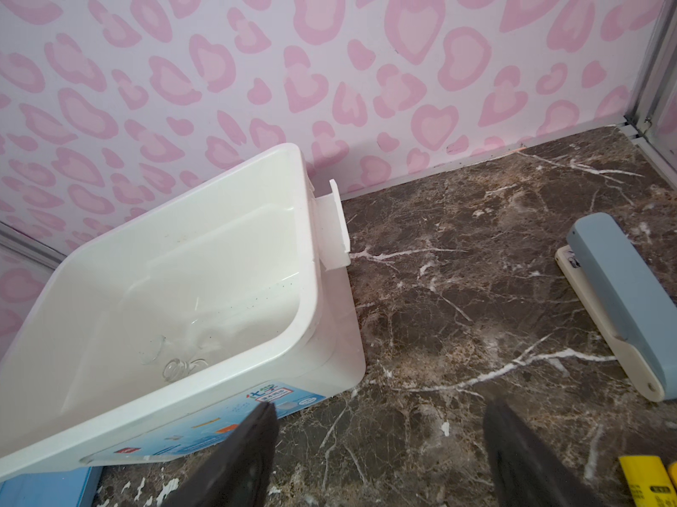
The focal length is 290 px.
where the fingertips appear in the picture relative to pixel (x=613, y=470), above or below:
Above
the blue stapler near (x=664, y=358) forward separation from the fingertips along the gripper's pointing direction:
9cm
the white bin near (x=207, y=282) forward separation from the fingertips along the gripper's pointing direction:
30cm
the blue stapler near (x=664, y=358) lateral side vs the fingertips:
Right
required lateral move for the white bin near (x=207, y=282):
Left
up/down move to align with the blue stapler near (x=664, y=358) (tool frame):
7cm down
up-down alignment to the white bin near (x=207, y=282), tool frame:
14cm down
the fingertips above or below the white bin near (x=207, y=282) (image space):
Below
